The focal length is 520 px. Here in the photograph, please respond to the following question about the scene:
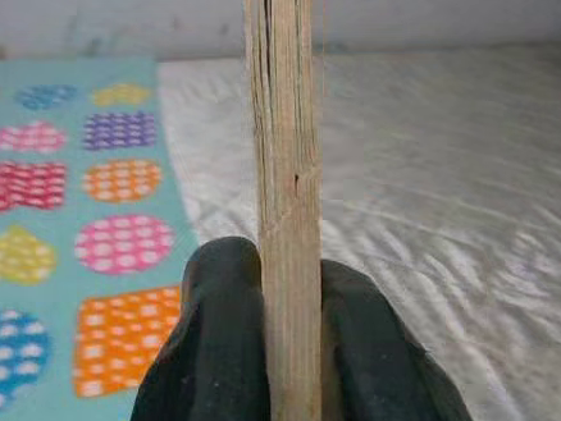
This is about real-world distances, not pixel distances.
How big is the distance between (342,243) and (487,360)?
0.796ft

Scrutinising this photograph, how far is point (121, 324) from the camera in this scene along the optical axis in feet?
1.914

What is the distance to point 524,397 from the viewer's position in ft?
1.754

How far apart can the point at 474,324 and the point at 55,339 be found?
18.96 inches

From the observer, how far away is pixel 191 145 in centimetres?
95.5

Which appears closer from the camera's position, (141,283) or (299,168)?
(299,168)

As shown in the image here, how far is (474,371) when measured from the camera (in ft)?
1.835

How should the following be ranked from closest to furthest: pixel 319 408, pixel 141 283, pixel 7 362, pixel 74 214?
pixel 319 408 < pixel 7 362 < pixel 141 283 < pixel 74 214

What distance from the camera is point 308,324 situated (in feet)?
0.233

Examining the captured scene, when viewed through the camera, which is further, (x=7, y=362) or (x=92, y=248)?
(x=92, y=248)

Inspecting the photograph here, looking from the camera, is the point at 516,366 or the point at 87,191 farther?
the point at 87,191

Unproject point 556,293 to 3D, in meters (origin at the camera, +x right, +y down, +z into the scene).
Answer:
(0.348, 0.106, 0.674)

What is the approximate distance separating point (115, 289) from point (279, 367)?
60.0 cm

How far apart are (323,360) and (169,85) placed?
1187 millimetres

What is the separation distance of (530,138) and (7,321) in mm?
980

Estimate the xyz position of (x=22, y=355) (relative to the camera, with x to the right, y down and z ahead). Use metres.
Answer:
(-0.279, 0.156, 0.536)

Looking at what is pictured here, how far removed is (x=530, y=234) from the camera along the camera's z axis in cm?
78.0

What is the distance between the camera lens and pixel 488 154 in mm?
989

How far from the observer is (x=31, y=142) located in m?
0.913

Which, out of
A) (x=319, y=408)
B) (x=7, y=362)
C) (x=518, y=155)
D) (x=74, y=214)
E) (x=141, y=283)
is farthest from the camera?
(x=518, y=155)

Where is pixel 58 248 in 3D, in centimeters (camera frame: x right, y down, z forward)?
(-30.2, 5.2, 68.6)

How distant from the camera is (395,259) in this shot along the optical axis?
711mm

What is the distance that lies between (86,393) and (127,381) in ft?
0.136
